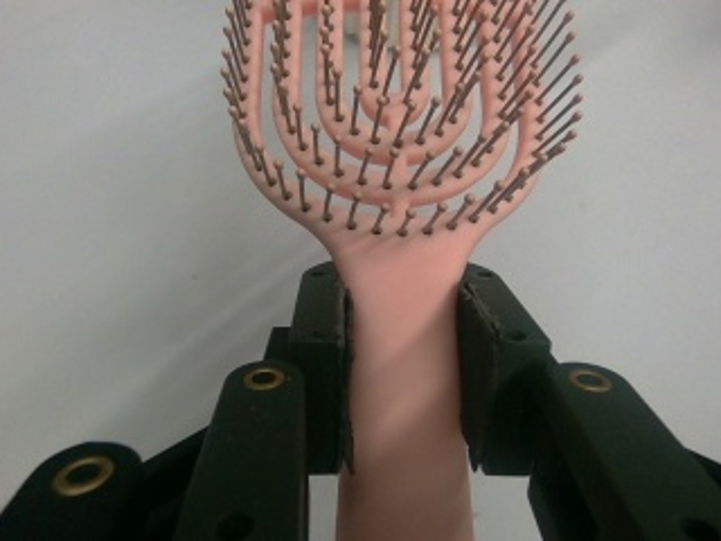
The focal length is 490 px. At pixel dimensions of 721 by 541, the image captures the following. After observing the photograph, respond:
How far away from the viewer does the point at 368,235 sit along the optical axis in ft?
0.297

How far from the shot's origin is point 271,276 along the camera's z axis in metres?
0.188

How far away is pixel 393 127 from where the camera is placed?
0.090 m

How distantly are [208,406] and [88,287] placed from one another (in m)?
0.065

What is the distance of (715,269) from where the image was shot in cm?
20.7

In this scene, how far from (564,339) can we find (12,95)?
10.18 inches

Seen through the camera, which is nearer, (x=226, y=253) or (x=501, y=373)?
(x=501, y=373)

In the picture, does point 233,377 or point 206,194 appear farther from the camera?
point 206,194

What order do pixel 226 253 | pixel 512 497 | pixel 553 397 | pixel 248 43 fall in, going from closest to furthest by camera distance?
pixel 553 397 → pixel 248 43 → pixel 512 497 → pixel 226 253

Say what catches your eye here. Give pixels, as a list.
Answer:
- pink vented hairbrush (406, 125)

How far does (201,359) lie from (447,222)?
11.5cm

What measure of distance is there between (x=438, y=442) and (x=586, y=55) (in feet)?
0.829

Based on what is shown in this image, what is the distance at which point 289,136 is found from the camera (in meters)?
0.089

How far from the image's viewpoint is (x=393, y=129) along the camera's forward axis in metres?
0.090

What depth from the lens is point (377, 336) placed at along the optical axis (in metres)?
0.090

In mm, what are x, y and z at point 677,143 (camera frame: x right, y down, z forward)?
(154, -62, 239)

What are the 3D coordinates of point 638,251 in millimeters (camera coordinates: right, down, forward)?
(118, -8, 208)

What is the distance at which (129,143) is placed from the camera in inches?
8.26
